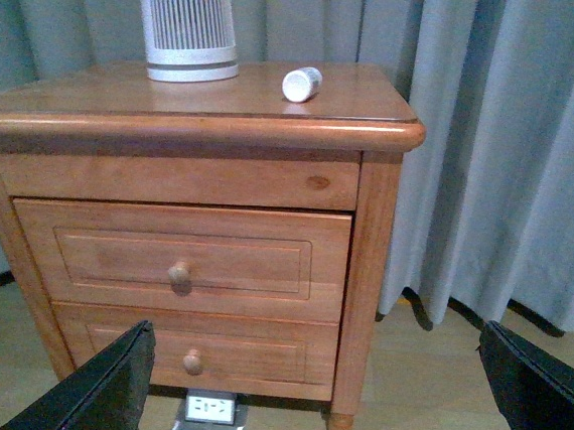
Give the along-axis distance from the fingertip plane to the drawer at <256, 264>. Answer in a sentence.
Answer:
It's 0.302 meters.
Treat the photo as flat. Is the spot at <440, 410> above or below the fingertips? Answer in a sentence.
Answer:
In the photo, the spot at <440, 410> is below the fingertips.
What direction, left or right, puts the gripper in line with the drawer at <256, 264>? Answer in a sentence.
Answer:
For the drawer at <256, 264>, it's left.
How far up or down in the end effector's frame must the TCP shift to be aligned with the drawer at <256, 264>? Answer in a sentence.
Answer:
Move 0.172 meters down.
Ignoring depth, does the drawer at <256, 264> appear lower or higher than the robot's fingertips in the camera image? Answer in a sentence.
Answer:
In the camera image, the drawer at <256, 264> appears higher than the robot's fingertips.
